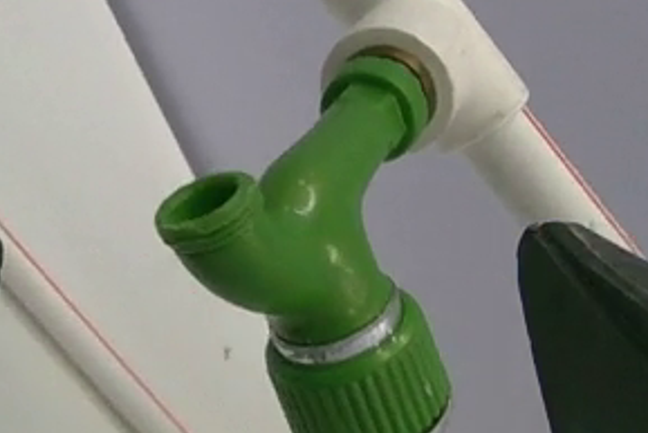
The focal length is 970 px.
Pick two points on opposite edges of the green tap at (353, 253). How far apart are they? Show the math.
Actual size ~ 6.6 cm
Endpoints: (286, 151), (449, 398)
Apparent size = sqrt((449 - 286)**2 + (398 - 151)**2) = 296 px
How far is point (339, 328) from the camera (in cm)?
20.0
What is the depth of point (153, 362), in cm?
67.7
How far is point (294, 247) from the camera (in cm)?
19.1
